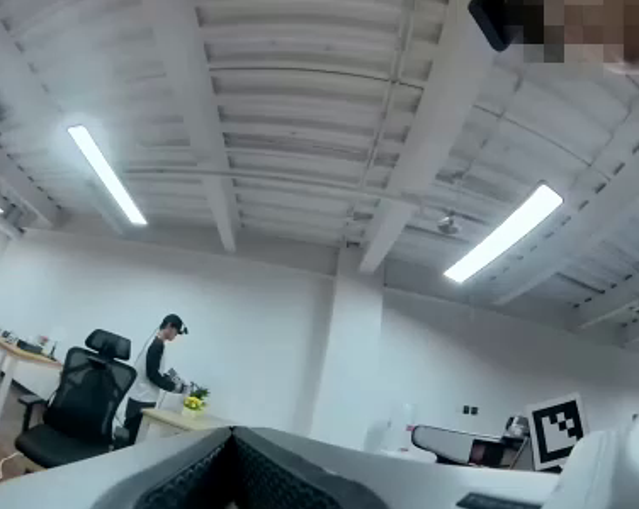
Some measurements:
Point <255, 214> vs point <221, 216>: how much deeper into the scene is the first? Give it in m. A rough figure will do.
approx. 0.4 meters

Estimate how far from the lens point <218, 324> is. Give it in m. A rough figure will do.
approx. 2.5 meters

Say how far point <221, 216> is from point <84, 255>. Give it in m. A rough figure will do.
approx. 2.4 meters

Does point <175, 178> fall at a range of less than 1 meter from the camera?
no

